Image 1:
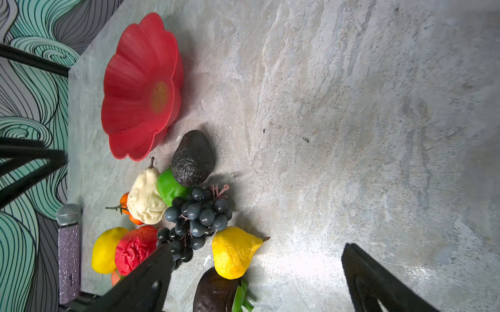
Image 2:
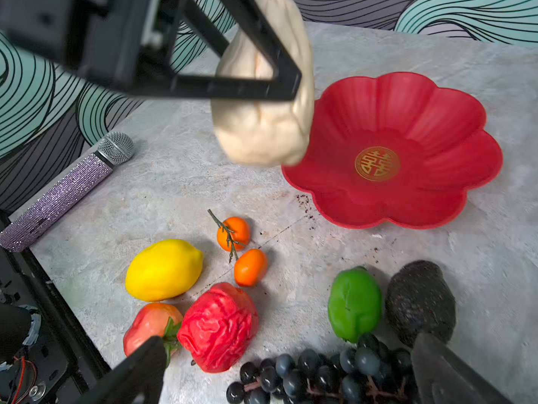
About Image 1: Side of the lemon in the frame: left.
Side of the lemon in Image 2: left.
